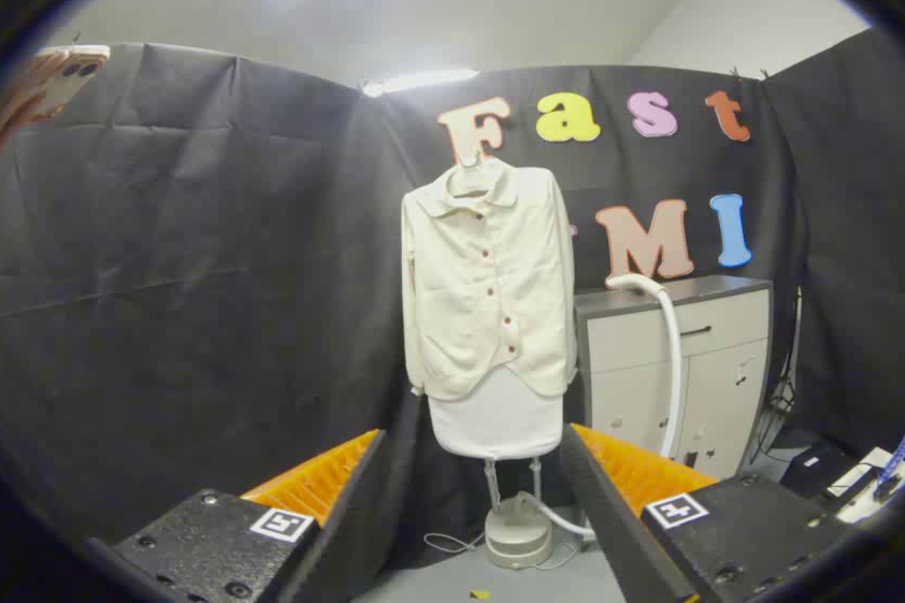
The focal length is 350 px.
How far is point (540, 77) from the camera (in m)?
1.07
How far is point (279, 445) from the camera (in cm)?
64.4
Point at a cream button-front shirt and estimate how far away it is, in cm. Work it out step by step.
Pixel: (487, 282)
Edge pixels: (402, 281), (572, 275)
Span in pixels = √((572 − 402)² + (281 − 275)²) = 170 px
Real span ≈ 41.2 cm
Depth = focal length × real span / span in pixels = 350 × 41.2 / 170 = 84.8 cm
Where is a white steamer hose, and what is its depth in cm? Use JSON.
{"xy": [676, 357], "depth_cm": 67.7}
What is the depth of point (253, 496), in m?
0.08
